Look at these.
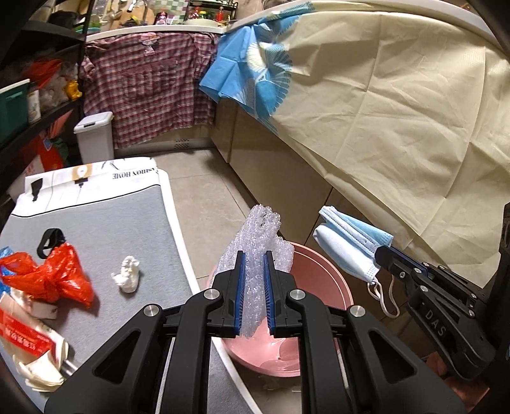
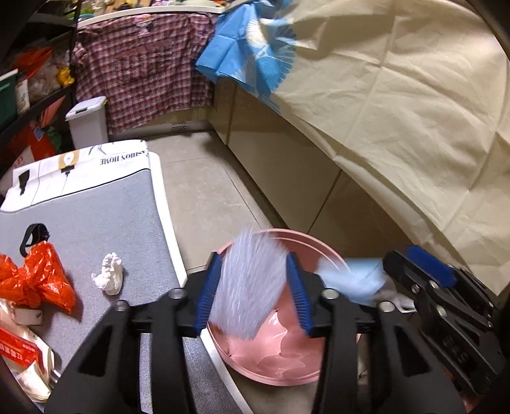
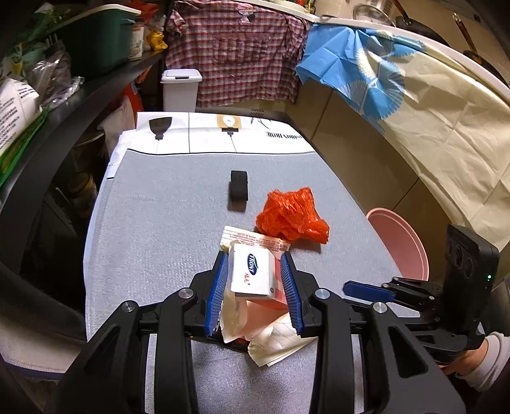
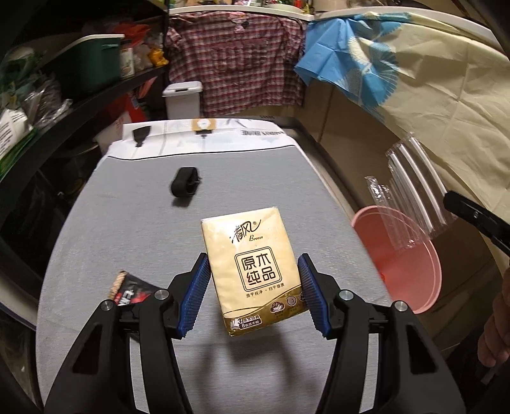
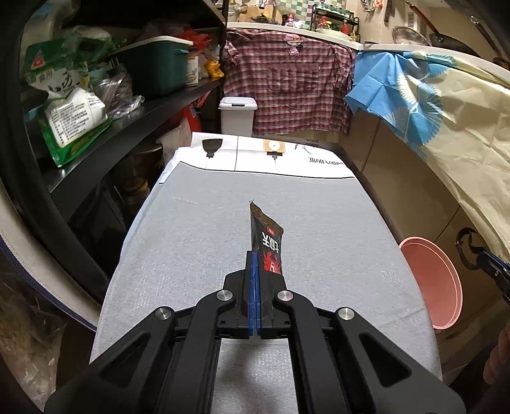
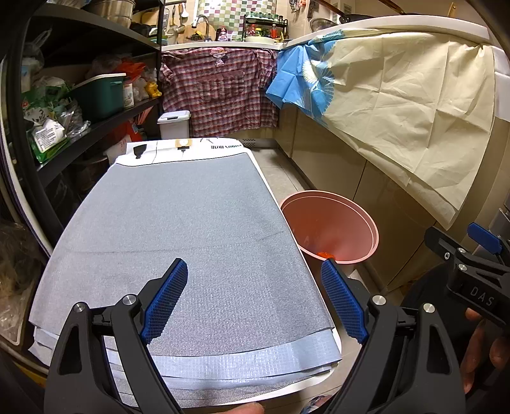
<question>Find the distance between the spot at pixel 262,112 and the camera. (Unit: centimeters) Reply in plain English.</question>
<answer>Close to 128.3cm.</answer>
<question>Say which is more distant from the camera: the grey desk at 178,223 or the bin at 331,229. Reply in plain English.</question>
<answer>That's the bin.</answer>
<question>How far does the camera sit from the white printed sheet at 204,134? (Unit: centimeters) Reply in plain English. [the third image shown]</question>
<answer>Roughly 40.5cm from the viewpoint.</answer>
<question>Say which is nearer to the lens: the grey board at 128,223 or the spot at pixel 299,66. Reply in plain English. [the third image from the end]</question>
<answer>The grey board at 128,223.</answer>
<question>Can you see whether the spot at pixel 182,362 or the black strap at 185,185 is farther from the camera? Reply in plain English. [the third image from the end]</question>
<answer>The black strap at 185,185, I'd say.</answer>
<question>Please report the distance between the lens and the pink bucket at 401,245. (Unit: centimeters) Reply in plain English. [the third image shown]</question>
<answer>Depth: 45.7cm.</answer>
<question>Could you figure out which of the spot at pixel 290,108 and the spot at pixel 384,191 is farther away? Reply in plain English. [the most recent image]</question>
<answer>The more distant is the spot at pixel 290,108.</answer>
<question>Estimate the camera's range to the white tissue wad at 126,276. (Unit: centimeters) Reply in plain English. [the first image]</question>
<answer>Close to 18.8cm.</answer>
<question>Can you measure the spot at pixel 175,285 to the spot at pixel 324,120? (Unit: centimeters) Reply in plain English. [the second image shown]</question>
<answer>~33.4cm</answer>
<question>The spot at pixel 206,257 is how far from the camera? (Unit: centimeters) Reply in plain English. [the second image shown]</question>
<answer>I'd say 58.4cm.</answer>
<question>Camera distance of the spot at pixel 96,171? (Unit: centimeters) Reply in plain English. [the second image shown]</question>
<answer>The spot at pixel 96,171 sits about 29.1cm away.</answer>
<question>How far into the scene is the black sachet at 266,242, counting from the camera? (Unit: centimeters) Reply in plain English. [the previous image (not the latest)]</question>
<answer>Depth: 13.7cm.</answer>
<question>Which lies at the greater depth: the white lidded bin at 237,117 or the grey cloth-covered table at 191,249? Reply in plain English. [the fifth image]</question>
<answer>The white lidded bin is farther.</answer>
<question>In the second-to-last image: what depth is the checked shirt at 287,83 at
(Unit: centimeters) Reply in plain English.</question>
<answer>Depth: 97.2cm.</answer>
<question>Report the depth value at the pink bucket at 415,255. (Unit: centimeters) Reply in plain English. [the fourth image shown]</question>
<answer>That's 34.1cm.</answer>
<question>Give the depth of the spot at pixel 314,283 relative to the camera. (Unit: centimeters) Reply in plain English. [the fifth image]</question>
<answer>Roughly 24.1cm from the viewpoint.</answer>
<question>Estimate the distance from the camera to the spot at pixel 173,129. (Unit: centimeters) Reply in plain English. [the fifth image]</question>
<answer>Somewhere near 55.2cm.</answer>
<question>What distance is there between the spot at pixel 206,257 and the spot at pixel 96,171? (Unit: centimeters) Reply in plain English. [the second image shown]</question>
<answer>It comes to 40.4cm.</answer>
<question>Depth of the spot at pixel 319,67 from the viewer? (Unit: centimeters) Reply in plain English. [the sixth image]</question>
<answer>That's 57.2cm.</answer>
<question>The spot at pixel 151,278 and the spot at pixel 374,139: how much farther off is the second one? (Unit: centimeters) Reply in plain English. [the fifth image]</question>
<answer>Just about 60.3cm.</answer>
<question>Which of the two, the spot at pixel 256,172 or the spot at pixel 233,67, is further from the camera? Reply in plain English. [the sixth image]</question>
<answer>I'd go with the spot at pixel 233,67.</answer>
